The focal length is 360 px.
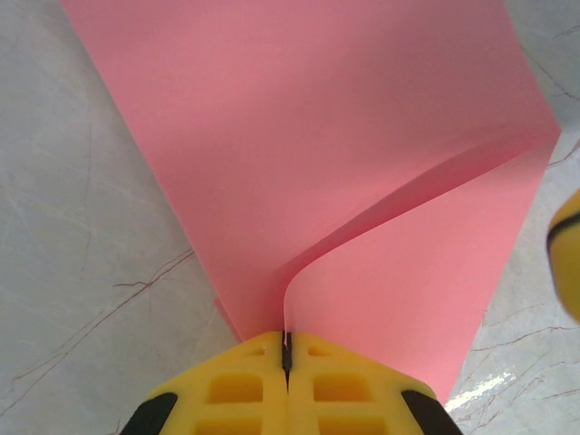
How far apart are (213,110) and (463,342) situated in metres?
0.096

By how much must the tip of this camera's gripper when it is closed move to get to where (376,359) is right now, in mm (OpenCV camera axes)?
(25, 4, 6)

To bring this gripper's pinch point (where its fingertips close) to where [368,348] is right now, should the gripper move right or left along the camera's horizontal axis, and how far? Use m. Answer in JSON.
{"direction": "right", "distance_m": 0.022}

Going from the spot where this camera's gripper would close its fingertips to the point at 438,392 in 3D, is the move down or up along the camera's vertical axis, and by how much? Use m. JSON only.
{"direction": "down", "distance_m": 0.017}

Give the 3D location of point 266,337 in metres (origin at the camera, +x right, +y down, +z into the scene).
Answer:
(-0.004, 0.028, 0.085)

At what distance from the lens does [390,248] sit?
0.095 m

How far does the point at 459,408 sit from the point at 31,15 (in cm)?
15.1

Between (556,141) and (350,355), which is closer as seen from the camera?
(350,355)

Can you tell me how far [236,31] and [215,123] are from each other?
0.021 m

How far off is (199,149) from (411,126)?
5.4cm

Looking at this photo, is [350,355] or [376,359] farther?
[376,359]

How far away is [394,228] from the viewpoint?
0.310 feet

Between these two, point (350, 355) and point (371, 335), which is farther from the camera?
point (371, 335)

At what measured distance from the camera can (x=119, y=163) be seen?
81 millimetres

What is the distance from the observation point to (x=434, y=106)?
0.303 ft

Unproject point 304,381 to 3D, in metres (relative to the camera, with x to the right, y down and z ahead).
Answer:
(0.004, 0.030, 0.066)

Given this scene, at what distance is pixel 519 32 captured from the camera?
95mm

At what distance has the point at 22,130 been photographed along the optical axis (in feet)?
0.250

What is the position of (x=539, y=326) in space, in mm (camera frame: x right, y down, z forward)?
(80, 34, 110)

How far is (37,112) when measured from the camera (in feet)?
0.250

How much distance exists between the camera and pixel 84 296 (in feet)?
0.274

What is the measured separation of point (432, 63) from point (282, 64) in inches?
1.55

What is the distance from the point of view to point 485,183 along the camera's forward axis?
9.8 centimetres

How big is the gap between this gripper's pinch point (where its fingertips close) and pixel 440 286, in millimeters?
47

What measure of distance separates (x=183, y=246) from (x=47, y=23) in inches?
2.19
